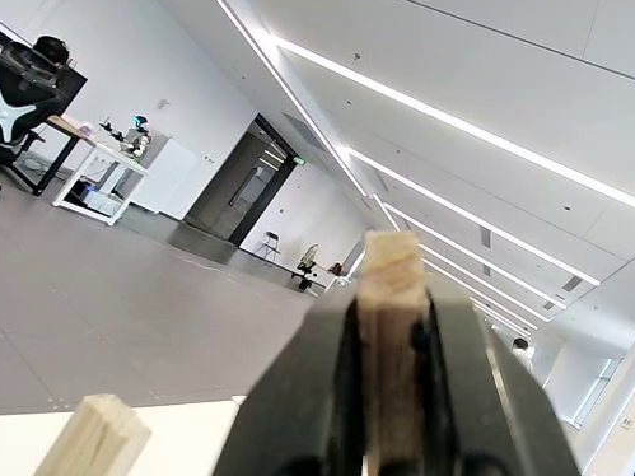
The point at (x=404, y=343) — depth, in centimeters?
It's about 7.2 cm away.
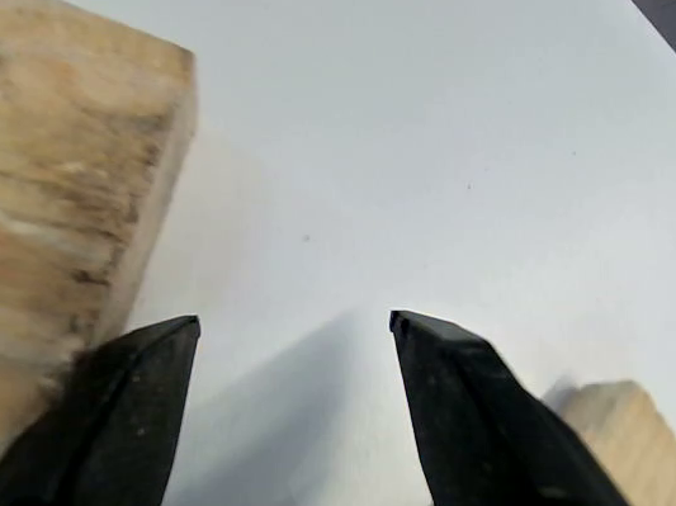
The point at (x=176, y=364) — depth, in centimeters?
It's about 7.7 cm away.
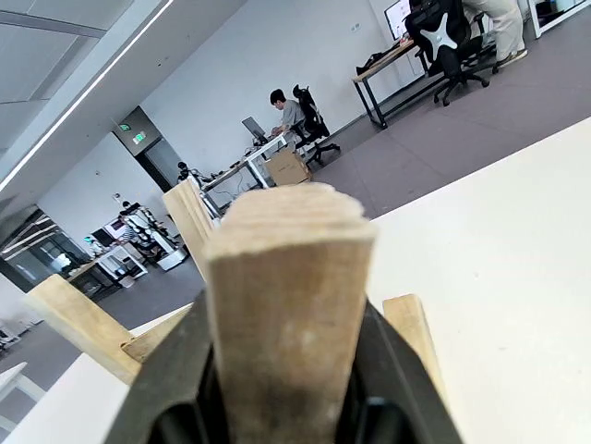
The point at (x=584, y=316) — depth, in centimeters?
It's about 19.9 cm away.
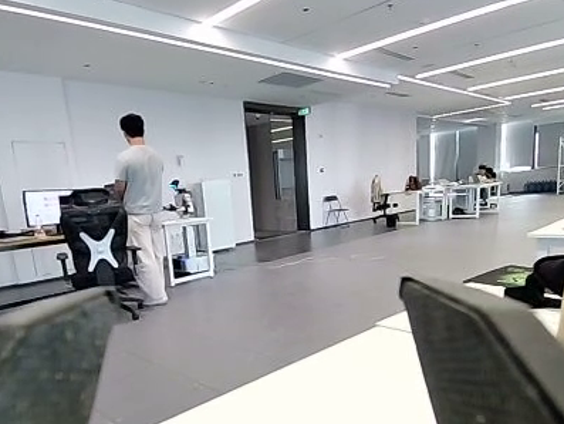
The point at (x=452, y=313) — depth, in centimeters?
It's about 7.6 cm away.
